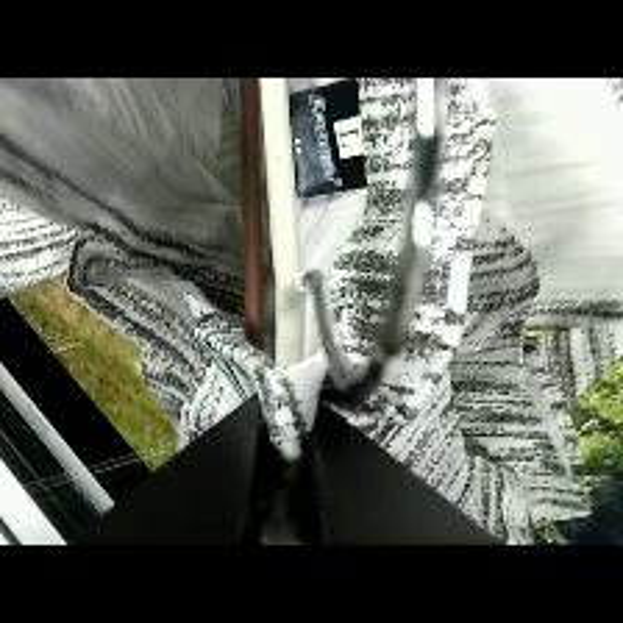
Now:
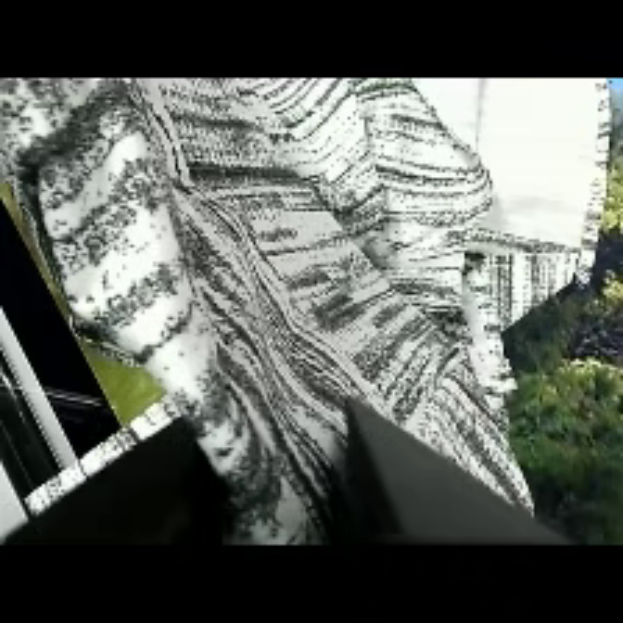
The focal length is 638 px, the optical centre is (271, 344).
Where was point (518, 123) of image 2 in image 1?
[545, 189]
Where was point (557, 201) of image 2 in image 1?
[601, 261]
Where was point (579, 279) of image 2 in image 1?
out of view
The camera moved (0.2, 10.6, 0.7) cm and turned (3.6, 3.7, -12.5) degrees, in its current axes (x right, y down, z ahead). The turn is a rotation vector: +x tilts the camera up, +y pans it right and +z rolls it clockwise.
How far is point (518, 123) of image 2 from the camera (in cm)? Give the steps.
Match in image 1: (545, 189)
Lens distortion: small
Corrected for the turn = (545, 189) rotated by (-3.6, -3.7, 12.5) degrees = (517, 290)
Shift in y = 290 - 123 = 167 px
Pixels from centre = 290 - 344 = -54 px
Depth = (focal length * move down - pixels from centre * move ahead) / shift = (638 * 10.6 - (-54) * 0.7) / 167 = (6762.8 - (-37.8)) / 167 = 6800.6 / 167 = 40.7 cm
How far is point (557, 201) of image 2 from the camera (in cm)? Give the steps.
Match in image 1: (601, 261)
Lens distortion: small
Corrected for the turn = (601, 261) rotated by (-3.6, -3.7, 12.5) degrees = (555, 369)
Shift in y = 369 - 201 = 168 px
Pixels from centre = 369 - 344 = 25 px
Depth = (focal length * move down - pixels from centre * move ahead) / shift = (638 * 10.6 - 25 * 0.7) / 168 = (6762.8 - 17.5) / 168 = 6745.3 / 168 = 40.2 cm
